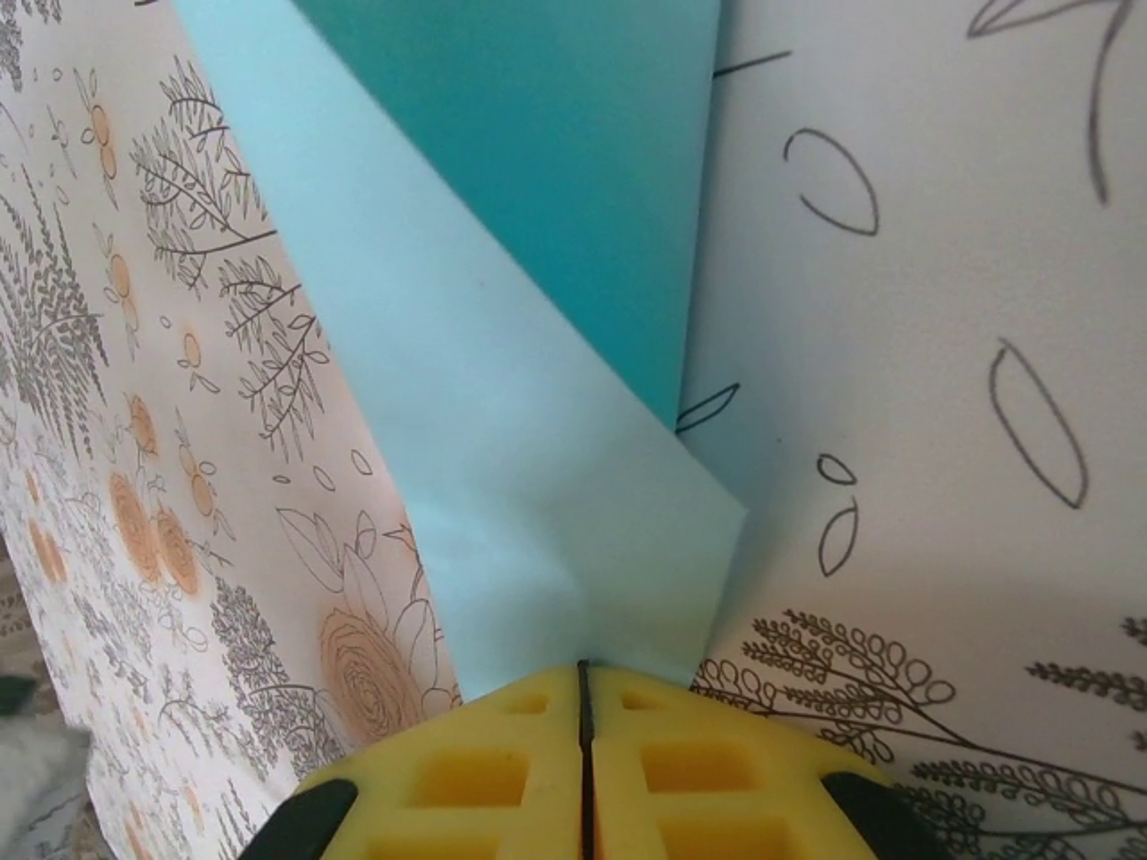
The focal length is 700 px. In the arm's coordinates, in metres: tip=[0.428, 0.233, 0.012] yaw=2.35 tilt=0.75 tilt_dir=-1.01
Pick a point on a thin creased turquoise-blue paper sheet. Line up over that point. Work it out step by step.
Thin creased turquoise-blue paper sheet: pixel (576, 536)
Going straight down, the gripper lands at: (595, 690)
Error right in the image ≈ 0.002 m
Error up in the image ≈ 0.026 m
Image right, in the arm's axes = (cos(yaw), sin(yaw)) = (cos(2.35), sin(2.35)) = (-0.703, 0.711)
Image up, in the arm's axes = (-sin(yaw), cos(yaw)) = (-0.711, -0.703)
Move = error right × image right + error up × image up = 0.002 × (-0.703, 0.711) + 0.026 × (-0.711, -0.703) = (-0.020, -0.017) m
New position = tip + move = (0.428, 0.233) + (-0.020, -0.017) = (0.408, 0.216) m
Distance to move = √((-0.020)² + (-0.017)²) = 0.026 m
Already lined up (within 0.02 m)? 0.026 ≥ 0.02, so no
